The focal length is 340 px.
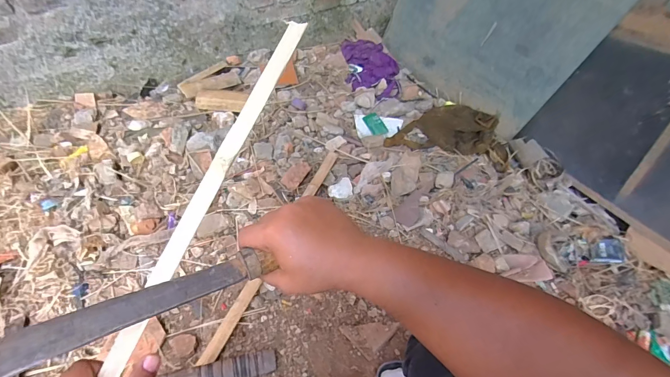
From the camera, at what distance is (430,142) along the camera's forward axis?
1090 mm

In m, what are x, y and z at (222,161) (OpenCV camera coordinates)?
(-0.116, -0.028, 0.348)

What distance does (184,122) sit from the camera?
1.098m

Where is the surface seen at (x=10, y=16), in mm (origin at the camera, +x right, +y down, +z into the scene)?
(-927, -490, 977)

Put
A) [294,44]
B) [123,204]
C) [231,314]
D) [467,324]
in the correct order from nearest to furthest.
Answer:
[467,324]
[294,44]
[231,314]
[123,204]

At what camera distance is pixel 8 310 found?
76.0 cm

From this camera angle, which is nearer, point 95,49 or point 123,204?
point 123,204

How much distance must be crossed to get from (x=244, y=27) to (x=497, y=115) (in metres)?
0.939

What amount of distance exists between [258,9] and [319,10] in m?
0.232

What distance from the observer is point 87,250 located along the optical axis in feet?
2.606

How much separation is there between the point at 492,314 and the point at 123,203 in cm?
93.7

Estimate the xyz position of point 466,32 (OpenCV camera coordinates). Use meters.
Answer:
(0.433, -0.511, 1.112)

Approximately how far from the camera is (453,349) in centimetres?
28.4

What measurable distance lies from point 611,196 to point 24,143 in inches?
66.10

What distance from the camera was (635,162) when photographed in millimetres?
825

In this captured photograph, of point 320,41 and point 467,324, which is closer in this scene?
point 467,324

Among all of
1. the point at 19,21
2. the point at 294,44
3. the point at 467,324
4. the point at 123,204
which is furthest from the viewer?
the point at 19,21

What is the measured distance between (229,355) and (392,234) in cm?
48.0

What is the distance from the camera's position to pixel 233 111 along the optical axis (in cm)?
111.9

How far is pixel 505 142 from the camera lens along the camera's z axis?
1065mm

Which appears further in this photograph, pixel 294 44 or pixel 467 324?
pixel 294 44

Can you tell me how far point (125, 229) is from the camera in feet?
2.870

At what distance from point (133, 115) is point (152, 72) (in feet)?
0.620
